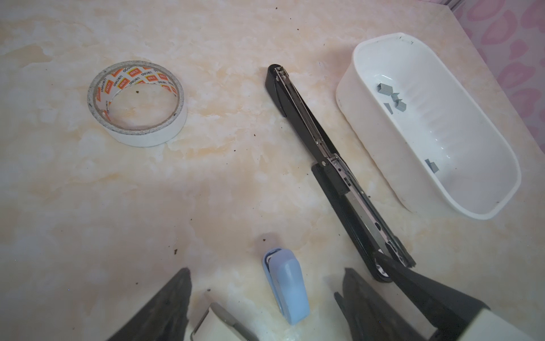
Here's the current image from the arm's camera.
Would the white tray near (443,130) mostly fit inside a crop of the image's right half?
yes
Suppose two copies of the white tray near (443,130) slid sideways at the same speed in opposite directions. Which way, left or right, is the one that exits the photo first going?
right
